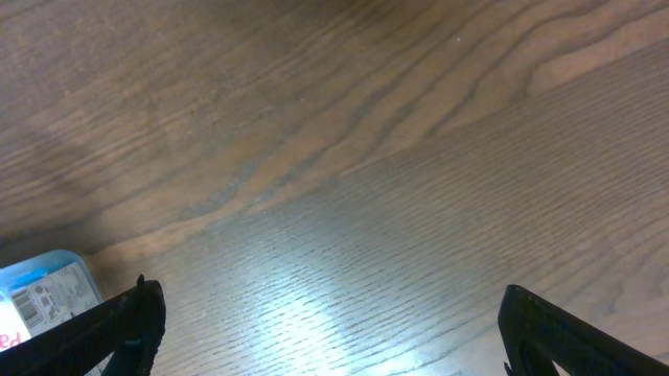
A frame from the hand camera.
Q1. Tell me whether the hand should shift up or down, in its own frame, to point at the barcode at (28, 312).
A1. down

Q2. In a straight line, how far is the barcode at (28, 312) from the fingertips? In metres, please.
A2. 0.221 m

